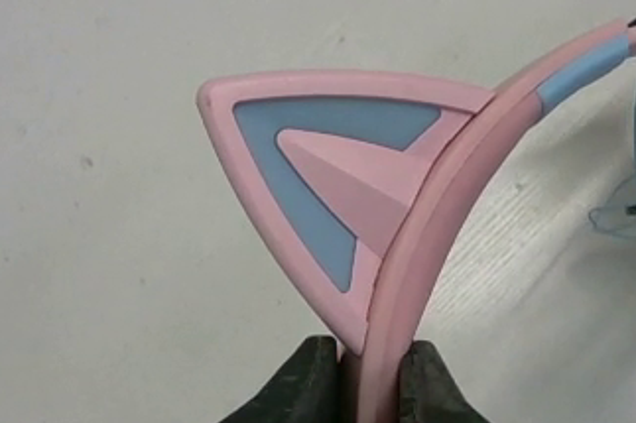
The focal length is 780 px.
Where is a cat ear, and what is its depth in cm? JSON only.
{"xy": [327, 156], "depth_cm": 13.7}
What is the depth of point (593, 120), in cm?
49.1
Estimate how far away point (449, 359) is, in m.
0.46
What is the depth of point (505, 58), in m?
0.50
